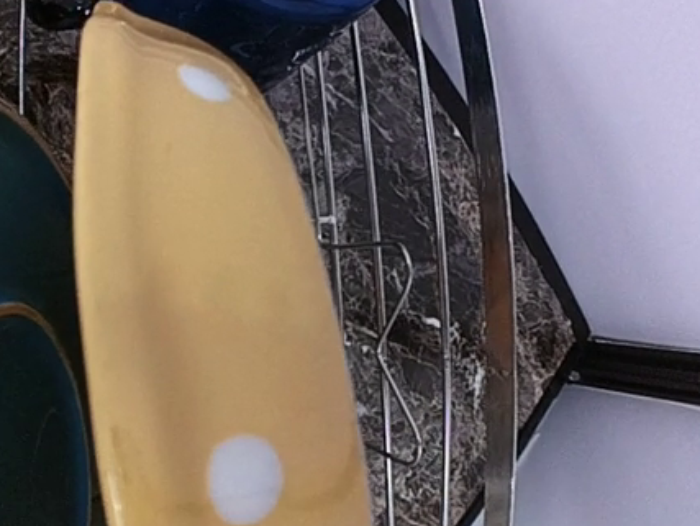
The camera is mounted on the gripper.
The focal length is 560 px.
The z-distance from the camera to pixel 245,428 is 6.4 centimetres.
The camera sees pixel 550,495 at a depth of 39.8 centimetres.
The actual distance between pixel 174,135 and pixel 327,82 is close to 21.7 centimetres.
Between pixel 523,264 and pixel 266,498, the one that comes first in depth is pixel 266,498.
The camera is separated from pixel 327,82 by 28.0 centimetres.
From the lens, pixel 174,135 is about 7.7 centimetres away.
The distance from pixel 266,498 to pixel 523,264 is 33.0 centimetres.
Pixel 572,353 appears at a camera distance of 43.0 centimetres.
